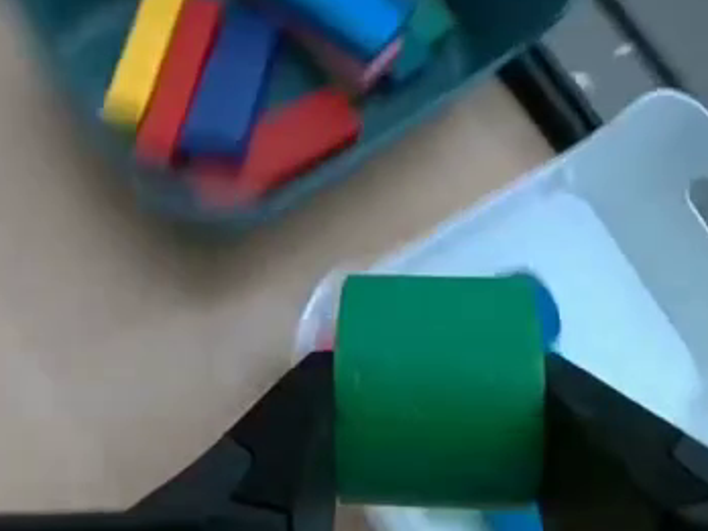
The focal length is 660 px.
Along the image's horizontal, which way should someone push the green block @ (438, 361) to move it toward the blue block @ (226, 100), right or left?
Answer: left
If the arm swaps the places of the blue block @ (226, 100) and the green block @ (438, 361), which way does the blue block @ (226, 100) travel in the image, right or left?
Answer: right
Does the blue block @ (226, 100) fall short of being as close to the camera as the green block @ (438, 361)?
Answer: yes
